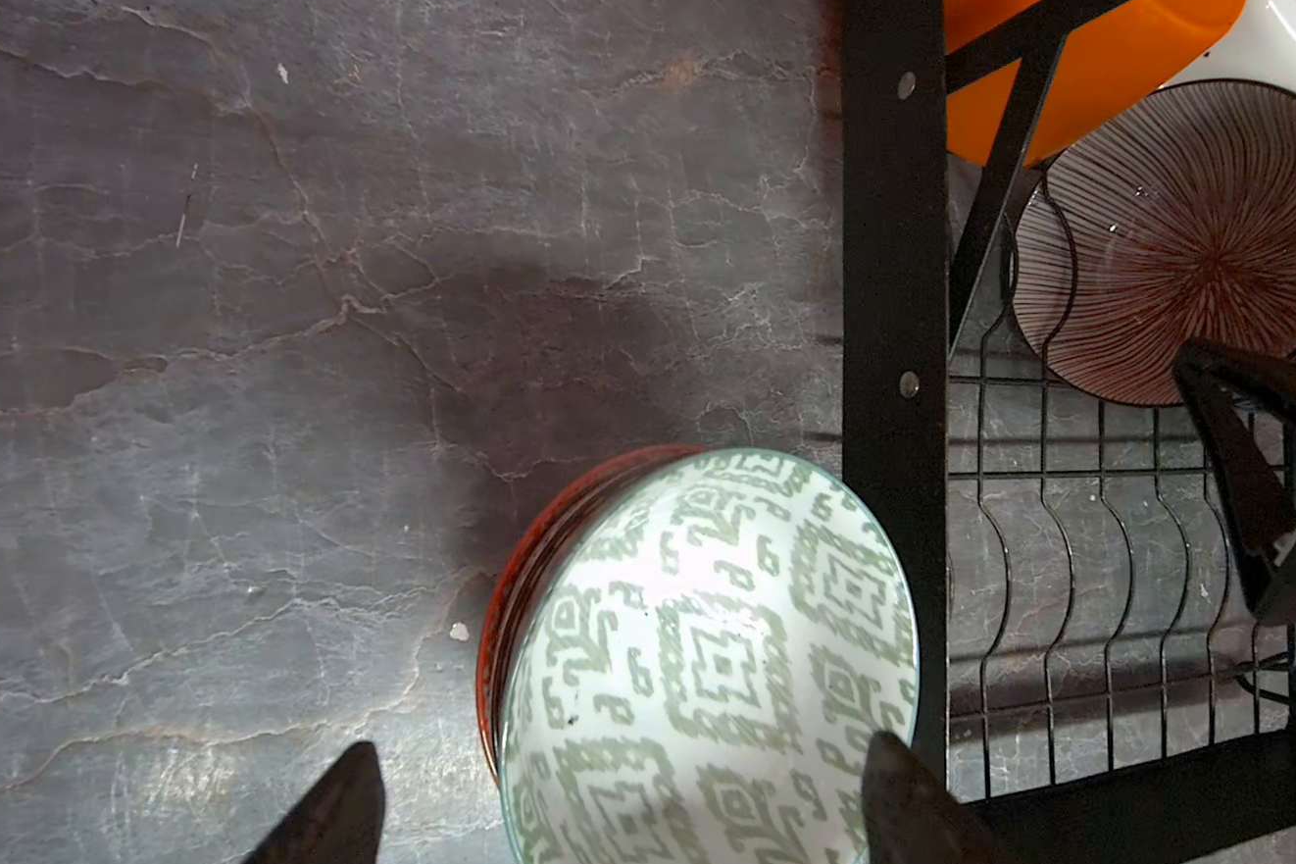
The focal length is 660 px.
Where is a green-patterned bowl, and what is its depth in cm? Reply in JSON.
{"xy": [709, 709], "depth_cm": 20.6}
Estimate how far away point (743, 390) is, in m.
0.264
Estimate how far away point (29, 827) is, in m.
0.185
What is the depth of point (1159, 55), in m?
0.215
